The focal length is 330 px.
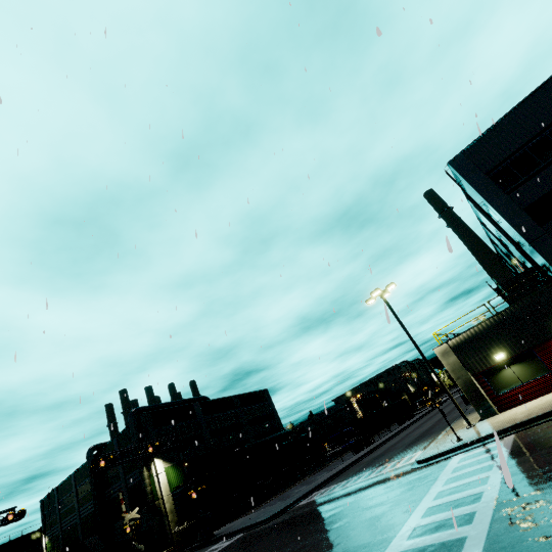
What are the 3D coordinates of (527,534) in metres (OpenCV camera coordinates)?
(4.95, 5.11, 6.34)

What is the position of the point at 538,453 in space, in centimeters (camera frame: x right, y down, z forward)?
(850, 582, 1063)

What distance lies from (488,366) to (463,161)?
44.3 feet

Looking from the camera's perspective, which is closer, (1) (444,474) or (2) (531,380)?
(1) (444,474)

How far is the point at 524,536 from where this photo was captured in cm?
632

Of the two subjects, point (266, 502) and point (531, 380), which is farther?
point (266, 502)

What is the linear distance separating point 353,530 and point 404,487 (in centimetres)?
392

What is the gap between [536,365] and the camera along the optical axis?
62.6 ft

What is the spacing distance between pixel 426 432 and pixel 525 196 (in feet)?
69.4

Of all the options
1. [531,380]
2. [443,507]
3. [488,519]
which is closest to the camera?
[488,519]

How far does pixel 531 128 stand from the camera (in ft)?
69.0

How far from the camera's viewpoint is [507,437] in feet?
47.7

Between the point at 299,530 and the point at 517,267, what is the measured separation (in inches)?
1536

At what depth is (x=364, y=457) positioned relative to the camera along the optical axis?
3337 cm

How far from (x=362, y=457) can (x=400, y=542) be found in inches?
1116

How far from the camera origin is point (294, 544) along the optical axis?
13.4 metres

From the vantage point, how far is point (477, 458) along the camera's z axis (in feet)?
43.8

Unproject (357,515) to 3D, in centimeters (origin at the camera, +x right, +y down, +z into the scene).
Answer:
(338, 1011, 1329)

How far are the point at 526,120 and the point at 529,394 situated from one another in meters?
16.5

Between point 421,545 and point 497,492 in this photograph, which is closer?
point 421,545

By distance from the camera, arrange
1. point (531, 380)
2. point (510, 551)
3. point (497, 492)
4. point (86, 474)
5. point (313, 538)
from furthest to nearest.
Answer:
point (86, 474) → point (531, 380) → point (313, 538) → point (497, 492) → point (510, 551)

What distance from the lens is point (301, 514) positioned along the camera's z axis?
1931cm

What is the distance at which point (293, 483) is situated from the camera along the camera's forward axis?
39107mm
